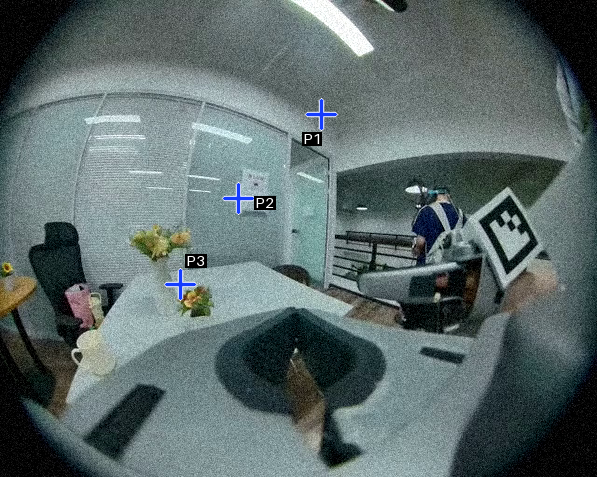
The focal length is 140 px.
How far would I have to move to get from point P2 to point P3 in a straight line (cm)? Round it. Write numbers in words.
ninety-five centimetres
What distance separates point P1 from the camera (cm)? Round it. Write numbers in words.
two hundred one centimetres
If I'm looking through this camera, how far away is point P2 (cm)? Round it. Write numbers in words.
one hundred thirty-three centimetres
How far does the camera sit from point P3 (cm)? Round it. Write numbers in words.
sixty-seven centimetres
